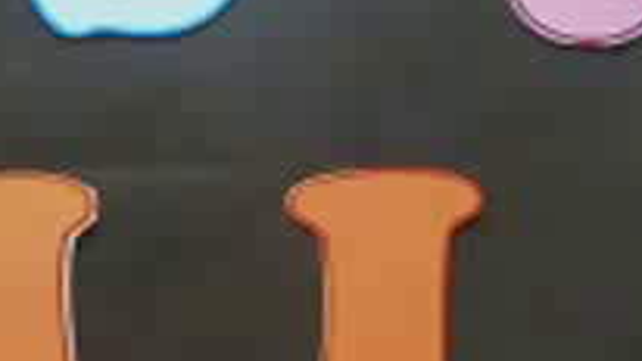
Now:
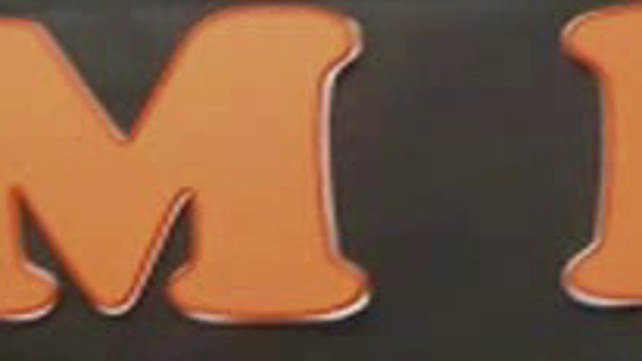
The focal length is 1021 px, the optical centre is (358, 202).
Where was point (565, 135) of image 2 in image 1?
[290, 289]
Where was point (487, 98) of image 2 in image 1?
[218, 256]
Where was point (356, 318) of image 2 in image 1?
out of view
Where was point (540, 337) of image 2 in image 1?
out of view
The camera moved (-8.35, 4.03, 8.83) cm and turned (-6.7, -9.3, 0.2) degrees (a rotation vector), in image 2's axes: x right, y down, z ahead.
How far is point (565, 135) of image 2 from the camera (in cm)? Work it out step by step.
Same point in image 1: (290, 289)
Lens distortion: too large to triangulate
Depth ~ 82.3 cm
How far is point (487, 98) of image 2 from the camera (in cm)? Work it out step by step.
Same point in image 1: (218, 256)
Lens distortion: too large to triangulate
Depth ~ 82.2 cm
